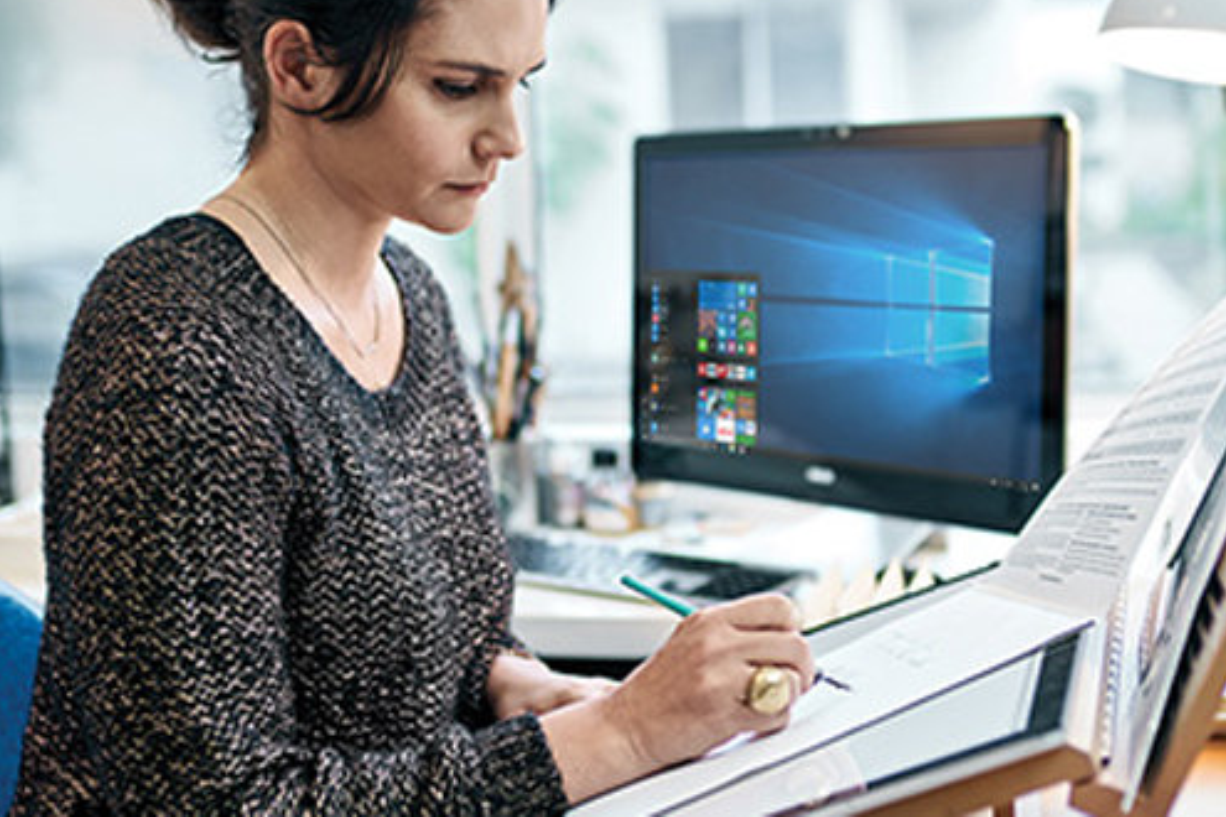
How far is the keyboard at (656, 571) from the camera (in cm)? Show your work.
Edges: (509, 543), (793, 589)
True span: about 32.7 cm
Apparent span = sqrt((793 - 509)^2 + (589 - 543)^2) = 288 px
Focal length: about 1410 px
Distance from the camera = focal length * true span / apparent span = 1410 * 32.7 / 288 = 160.1 cm
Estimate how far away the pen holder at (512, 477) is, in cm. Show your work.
Edges: (520, 439), (517, 527)
True span: about 11.5 cm
Apparent span = sqrt((520 - 517)^2 + (527 - 439)^2) = 88 px
Distance from the camera = focal length * true span / apparent span = 1410 * 11.5 / 88 = 184.3 cm
